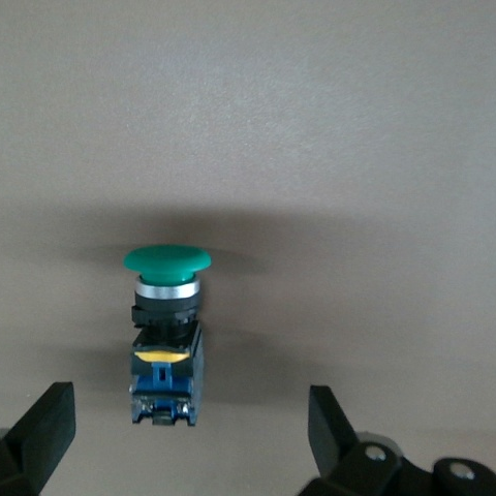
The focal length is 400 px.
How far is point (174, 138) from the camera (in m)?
0.191
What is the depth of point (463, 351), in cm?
20.7
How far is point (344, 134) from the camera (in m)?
0.188
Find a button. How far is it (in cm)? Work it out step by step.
Location: (165, 331)
Edge pixels: (161, 425), (167, 245)
Size in pixels = sqrt((167 - 161)^2 + (425 - 245)^2) = 180 px
Physical size: about 8.2 cm
Depth = focal length * physical size / size in pixels = 400 * 8.2 / 180 = 18.2 cm
